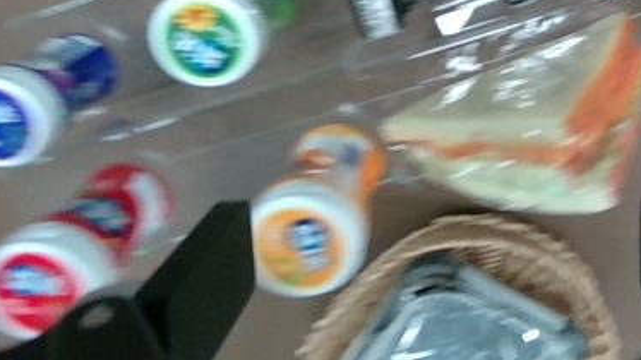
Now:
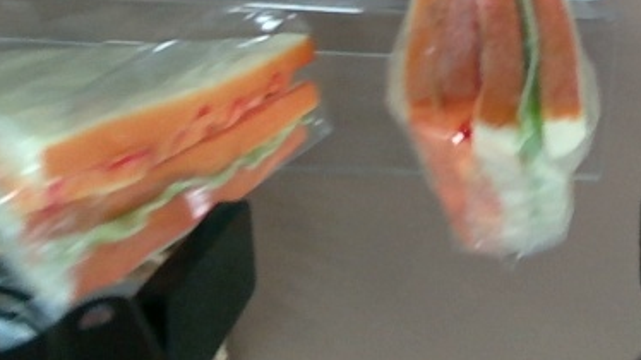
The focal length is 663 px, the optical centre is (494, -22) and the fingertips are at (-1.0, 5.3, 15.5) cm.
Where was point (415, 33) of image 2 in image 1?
out of view
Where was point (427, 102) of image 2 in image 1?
out of view
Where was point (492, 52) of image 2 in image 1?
out of view
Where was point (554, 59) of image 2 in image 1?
out of view
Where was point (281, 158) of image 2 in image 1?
out of view
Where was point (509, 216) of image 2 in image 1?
out of view
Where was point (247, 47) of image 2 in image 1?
[596, 31]
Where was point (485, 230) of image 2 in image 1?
out of view
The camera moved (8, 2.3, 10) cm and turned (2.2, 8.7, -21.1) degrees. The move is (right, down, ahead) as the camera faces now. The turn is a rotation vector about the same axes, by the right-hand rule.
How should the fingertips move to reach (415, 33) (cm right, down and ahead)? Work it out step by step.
In image 1: out of view, so can't triangulate
Depth ≈ 20.5 cm
Right of the camera = (x - centre x) × depth / focal length = (415 - 494) × 20.5 / 663 = -2.4 cm
Down from the camera = (y - centre y) × depth / focal length = (33 - (-22)) × 20.5 / 663 = 1.7 cm
From the fingertips = (right, down, depth) - fingertips = (-2.4, 1.7, 20.5) - (-1.0, 5.3, 15.5) = (-1.4, -3.6, 5.0) cm
Between the fingers? no
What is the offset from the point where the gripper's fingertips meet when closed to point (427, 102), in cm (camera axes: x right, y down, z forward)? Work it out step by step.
In image 1: out of view, so can't triangulate
Depth ≈ 18.0 cm
Right of the camera = (x - centre x) × depth / focal length = (427 - 494) × 18.0 / 663 = -1.8 cm
Down from the camera = (y - centre y) × depth / focal length = (102 - (-22)) × 18.0 / 663 = 3.4 cm
From the fingertips = (right, down, depth) - fingertips = (-1.8, 3.4, 18.0) - (-1.0, 5.3, 15.5) = (-0.8, -1.9, 2.5) cm
Between the fingers? no
